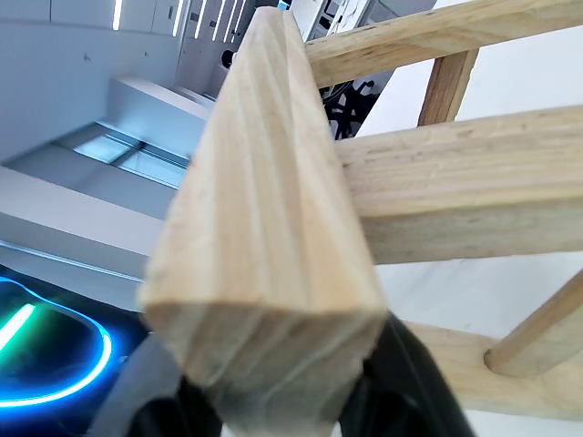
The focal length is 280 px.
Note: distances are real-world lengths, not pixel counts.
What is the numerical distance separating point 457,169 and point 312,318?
5.1cm

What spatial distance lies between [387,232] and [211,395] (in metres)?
0.06

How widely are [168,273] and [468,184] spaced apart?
6.7 cm

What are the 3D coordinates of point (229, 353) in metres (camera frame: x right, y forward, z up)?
(-0.012, 0.055, -0.023)

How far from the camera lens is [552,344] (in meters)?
0.10

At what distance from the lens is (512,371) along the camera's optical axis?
0.12 m

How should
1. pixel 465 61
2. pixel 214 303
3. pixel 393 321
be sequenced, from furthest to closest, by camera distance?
pixel 465 61
pixel 393 321
pixel 214 303

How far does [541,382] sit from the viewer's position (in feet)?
0.39

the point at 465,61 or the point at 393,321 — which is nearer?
the point at 393,321

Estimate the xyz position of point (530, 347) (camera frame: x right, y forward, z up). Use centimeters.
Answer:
(9.5, 10.7, -4.2)

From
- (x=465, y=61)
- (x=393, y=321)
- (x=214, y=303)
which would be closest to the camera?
(x=214, y=303)

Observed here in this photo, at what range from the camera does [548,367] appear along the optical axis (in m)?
0.11

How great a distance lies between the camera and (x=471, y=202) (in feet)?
0.20

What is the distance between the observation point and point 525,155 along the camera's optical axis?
66 mm

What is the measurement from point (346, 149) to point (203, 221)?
0.04 m

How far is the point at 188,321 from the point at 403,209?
5.1 cm

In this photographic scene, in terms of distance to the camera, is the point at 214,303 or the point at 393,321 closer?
the point at 214,303

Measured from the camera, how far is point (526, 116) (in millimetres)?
73

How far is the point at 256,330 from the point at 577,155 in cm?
8.4

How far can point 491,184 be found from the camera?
0.06 m

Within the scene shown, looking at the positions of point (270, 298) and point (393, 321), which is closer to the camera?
point (270, 298)

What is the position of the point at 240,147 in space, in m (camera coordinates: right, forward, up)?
(-0.013, 0.072, 0.024)

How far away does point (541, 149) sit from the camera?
6.6cm
